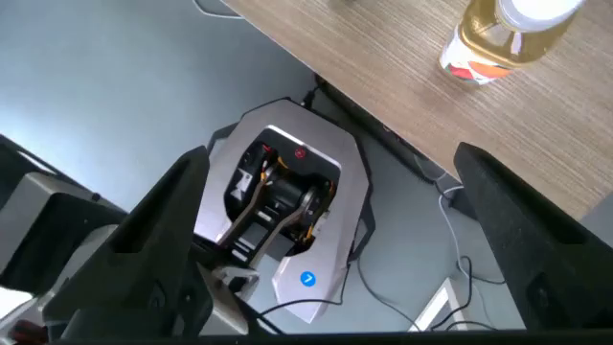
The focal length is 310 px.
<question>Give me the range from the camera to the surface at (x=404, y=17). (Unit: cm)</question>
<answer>34.4 centimetres</answer>
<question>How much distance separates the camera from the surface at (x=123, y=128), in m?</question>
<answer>1.349 metres</answer>
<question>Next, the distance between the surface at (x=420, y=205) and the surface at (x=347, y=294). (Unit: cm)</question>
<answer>43.2 centimetres</answer>
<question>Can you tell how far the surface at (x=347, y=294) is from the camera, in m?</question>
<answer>1.182 metres</answer>
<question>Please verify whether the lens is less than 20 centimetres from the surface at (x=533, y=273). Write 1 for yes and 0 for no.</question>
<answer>1</answer>
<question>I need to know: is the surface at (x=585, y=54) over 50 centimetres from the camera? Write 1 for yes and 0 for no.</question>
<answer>0</answer>
